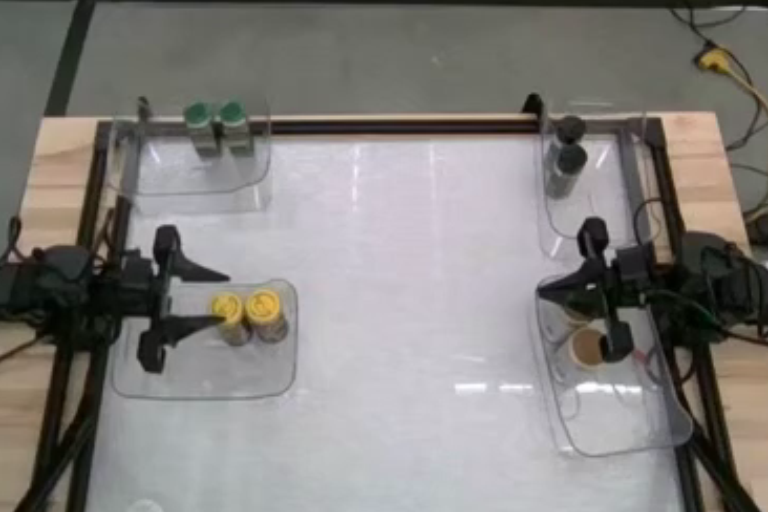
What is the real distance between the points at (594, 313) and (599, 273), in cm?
5.3
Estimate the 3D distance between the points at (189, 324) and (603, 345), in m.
0.54
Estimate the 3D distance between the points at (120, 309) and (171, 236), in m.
0.11
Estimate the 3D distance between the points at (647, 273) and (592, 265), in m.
0.07
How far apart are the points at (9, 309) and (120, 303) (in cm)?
14.3
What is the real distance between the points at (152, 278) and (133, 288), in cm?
6.6
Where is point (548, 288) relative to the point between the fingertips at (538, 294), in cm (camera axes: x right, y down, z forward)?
1.2, -0.9, -0.5
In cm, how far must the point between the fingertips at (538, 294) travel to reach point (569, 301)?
4.1
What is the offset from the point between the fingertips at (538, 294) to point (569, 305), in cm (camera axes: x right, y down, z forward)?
4.2, 1.4, -0.1
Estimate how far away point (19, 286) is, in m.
0.85
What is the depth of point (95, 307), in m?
0.85
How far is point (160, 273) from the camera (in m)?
0.88
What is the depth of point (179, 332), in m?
0.87
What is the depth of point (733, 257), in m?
0.79
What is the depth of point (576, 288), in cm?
89.7
